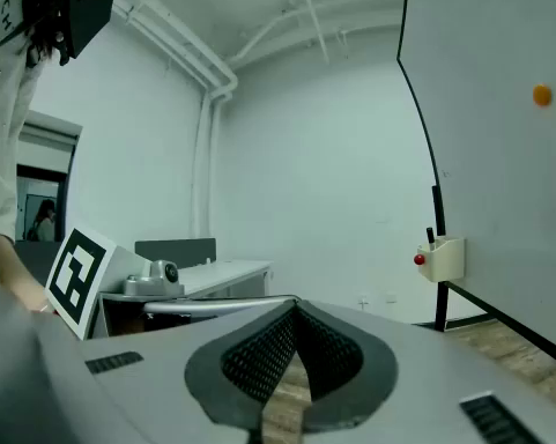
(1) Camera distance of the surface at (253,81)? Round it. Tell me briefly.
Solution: The distance between the lens and the surface at (253,81) is 7 ft.
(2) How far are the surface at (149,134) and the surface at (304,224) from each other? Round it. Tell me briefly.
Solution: Measured in 3D, the distance from the surface at (149,134) to the surface at (304,224) is 6 ft.
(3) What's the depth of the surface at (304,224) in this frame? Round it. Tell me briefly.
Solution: Relative to the camera, the surface at (304,224) sits at a depth of 6 ft.
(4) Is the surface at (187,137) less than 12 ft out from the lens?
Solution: Yes.
